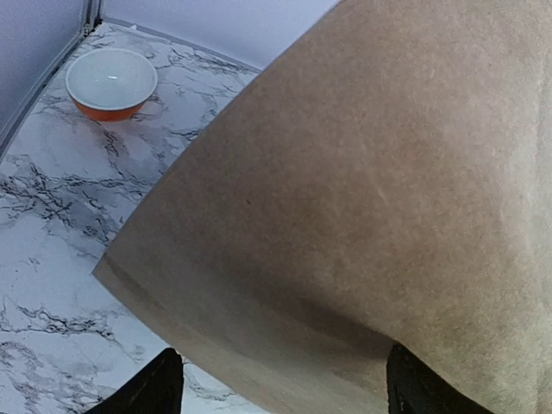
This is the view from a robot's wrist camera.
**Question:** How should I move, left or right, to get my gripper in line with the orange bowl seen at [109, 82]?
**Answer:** left

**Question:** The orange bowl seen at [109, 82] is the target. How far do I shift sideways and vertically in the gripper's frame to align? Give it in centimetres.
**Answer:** left: 23.0; up: 11.3

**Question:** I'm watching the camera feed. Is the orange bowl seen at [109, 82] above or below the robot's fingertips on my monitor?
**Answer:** above

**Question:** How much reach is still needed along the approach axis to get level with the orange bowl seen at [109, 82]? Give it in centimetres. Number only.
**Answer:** 29.6

